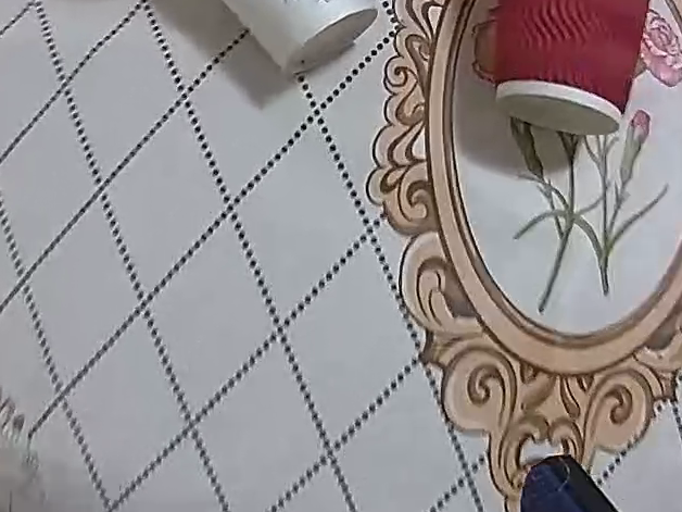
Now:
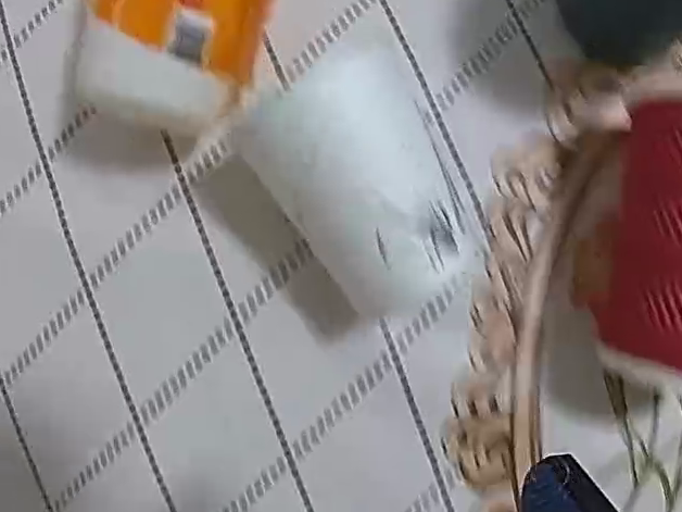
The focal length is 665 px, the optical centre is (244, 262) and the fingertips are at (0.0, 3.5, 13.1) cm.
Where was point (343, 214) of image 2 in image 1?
out of view
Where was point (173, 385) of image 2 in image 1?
[131, 153]
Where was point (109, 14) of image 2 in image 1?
out of view
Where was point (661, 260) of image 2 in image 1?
out of view
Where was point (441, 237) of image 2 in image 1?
out of view
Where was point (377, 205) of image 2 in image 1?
out of view
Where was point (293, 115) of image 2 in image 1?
out of view
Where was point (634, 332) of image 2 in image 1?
[518, 61]
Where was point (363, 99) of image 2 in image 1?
out of view
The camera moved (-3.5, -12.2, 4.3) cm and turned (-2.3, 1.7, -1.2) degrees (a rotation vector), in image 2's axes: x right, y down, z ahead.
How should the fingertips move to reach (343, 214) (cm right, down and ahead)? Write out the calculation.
In image 1: out of view, so can't triangulate
Estimated depth ≈ 22.3 cm
Right of the camera = (x − centre x) × depth / focal length = (343 − 244) × 22.3 / 665 = 3.3 cm
Down from the camera = (y − centre y) × depth / focal length = (214 − 262) × 22.3 / 665 = -1.6 cm
Offset = (right, down, depth) − fingertips = (3.3, -1.6, 22.3) − (0.0, 3.5, 13.1) = (3.3, -5.1, 9.2) cm
If I closed now, would that point be between the fingertips? no
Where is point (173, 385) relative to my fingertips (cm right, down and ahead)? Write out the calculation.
In image 1: (131, 153)
Lens distortion: small
Without the rotation = (131, 153) rotated by (2.3, -1.7, 1.2) degrees = (112, 122)
Disparity in y = 122 − 385 = -263 px
Pixels from centre = 122 − 262 = -140 px
Depth = (focal length × move down − pixels from centre × move ahead) / disparity = (665 × (-12.2) − (-140) × 4.3) / (-263) = (-8113 − (-602)) / (-263) = -7511 / (-263) = 28.6 cm
Right of the camera = (x − centre x) × depth / focal length = (173 − 244) × 28.6 / 665 = -3.1 cm
Down from the camera = (y − centre y) × depth / focal length = (385 − 262) × 28.6 / 665 = 5.3 cm
Offset = (right, down, depth) − fingertips = (-3.1, 5.3, 28.6) − (0.0, 3.5, 13.1) = (-3.1, 1.8, 15.5) cm
If I closed now, would that point be between the fingertips? no
